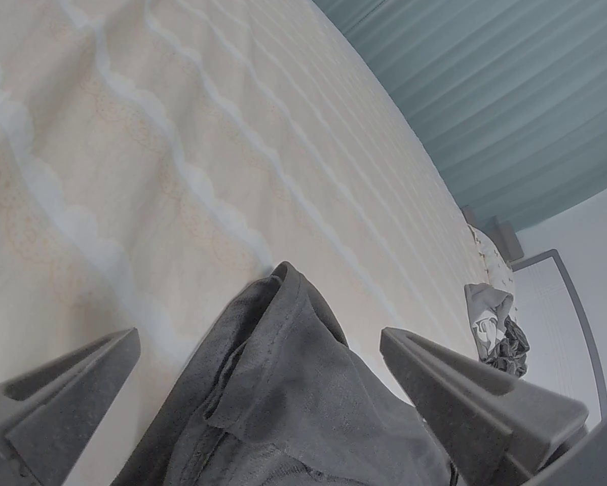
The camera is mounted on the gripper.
From the camera's viewpoint, is the surface at [362, 354] closer in than the surface at [417, 29]? -> yes
From the camera's viewpoint, is the surface at [463, 99] closer in than the surface at [374, 340]? -> no
From the camera's viewpoint, is the surface at [404, 25] closer in than the surface at [256, 358]? -> no
Taking depth into account, what's the distance between the surface at [463, 99] and the surface at [362, 354]? Round it. -> The distance is about 158 cm.
Less than 30 cm between the lens and the surface at [190, 331]? -> yes
Between the surface at [374, 340] and the surface at [404, 25], what's the distance? Round it. -> Close to 153 cm.
Tell me how far it is between the surface at [417, 29] and the surface at [190, 331]. Round it. -> 162 cm or so.
